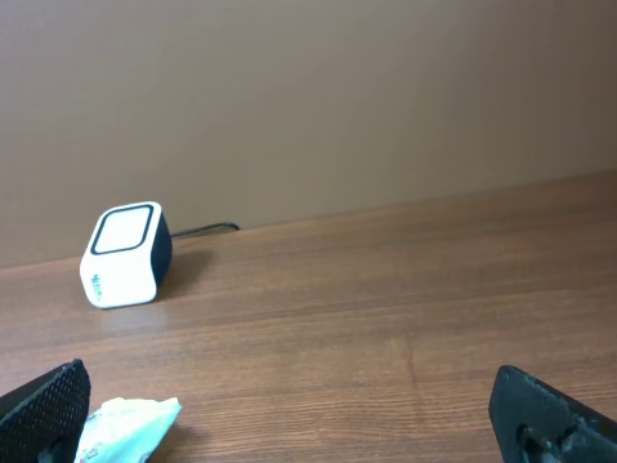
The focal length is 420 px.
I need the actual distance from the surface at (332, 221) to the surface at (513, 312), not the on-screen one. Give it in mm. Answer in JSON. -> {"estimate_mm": 293}
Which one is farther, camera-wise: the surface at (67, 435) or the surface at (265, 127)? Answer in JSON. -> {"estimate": "surface at (265, 127)"}
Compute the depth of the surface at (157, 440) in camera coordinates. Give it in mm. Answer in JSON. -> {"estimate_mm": 283}
